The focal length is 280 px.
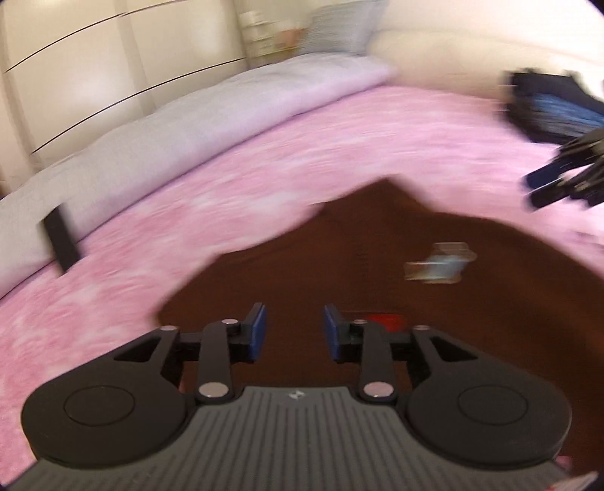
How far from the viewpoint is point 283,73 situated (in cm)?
85.2

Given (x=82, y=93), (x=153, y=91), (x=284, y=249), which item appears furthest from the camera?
(x=153, y=91)

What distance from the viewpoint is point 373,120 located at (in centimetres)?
70.1

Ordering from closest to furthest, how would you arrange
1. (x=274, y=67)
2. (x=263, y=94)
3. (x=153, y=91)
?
(x=263, y=94)
(x=274, y=67)
(x=153, y=91)

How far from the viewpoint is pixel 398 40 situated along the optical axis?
94.3cm

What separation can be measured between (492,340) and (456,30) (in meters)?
1.270

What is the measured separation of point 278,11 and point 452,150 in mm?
1778

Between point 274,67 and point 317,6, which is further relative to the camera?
point 317,6

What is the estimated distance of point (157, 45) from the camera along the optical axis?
55.70 inches

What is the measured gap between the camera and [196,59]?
165.5cm

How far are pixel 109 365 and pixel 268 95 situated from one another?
0.821 m

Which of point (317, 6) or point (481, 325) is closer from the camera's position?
point (481, 325)

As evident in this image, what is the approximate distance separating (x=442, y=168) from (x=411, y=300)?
31.8 cm

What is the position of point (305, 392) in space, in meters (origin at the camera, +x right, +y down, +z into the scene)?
(0.002, 0.036, 0.061)

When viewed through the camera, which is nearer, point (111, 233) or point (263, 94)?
point (111, 233)

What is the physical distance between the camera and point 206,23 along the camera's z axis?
1579 millimetres

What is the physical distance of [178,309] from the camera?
29.8cm

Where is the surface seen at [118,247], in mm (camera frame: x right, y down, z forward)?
(-324, 10, 435)

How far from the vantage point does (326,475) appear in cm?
3.6

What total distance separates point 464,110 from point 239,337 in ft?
3.104

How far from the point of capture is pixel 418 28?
894mm

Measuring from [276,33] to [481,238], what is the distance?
197.0 centimetres

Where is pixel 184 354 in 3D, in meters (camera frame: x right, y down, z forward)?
(-0.039, 0.039, 0.086)
